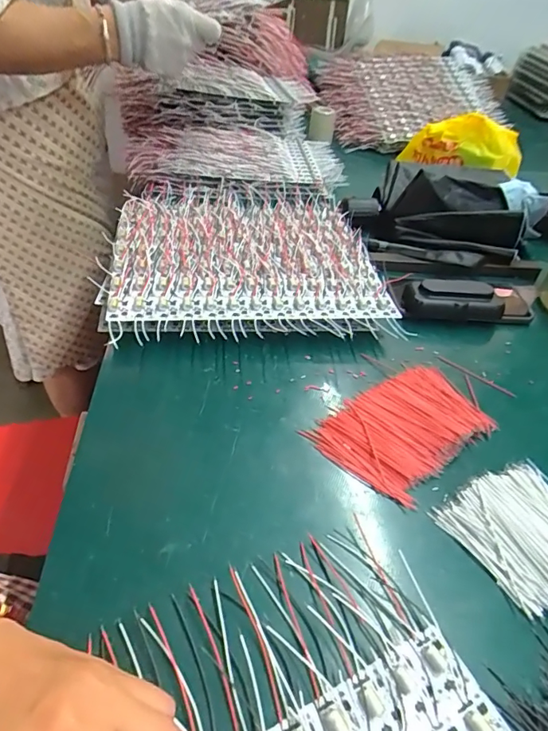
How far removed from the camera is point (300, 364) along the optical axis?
1.480ft

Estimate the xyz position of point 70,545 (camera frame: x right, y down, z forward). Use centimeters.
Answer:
(-13.0, 11.5, 29.7)

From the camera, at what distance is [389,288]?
0.507 metres

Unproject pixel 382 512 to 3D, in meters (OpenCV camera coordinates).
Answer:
(0.079, 0.107, 0.338)

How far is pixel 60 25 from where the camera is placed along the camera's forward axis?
513 mm

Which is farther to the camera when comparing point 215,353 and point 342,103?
point 342,103

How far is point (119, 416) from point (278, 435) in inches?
5.18

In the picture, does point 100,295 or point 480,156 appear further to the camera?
point 480,156

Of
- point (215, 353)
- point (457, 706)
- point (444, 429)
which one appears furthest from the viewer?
point (215, 353)

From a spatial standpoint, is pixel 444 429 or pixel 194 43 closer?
pixel 444 429

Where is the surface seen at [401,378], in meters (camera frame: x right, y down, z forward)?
(0.119, 0.012, 0.433)

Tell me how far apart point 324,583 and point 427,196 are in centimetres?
49.9

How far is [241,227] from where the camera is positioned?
1.902 ft

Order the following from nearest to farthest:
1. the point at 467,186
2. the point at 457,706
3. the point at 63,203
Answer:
the point at 457,706 < the point at 467,186 < the point at 63,203

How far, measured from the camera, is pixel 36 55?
520 millimetres

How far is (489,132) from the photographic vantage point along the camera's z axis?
0.712 metres

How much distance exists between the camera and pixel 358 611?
0.938 feet

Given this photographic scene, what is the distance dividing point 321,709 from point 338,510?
0.394 feet

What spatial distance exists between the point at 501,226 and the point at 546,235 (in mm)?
109

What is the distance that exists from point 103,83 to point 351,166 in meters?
0.477

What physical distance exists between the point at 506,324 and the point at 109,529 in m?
0.454

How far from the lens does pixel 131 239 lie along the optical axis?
0.528 meters

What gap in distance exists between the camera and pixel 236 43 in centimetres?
92.9
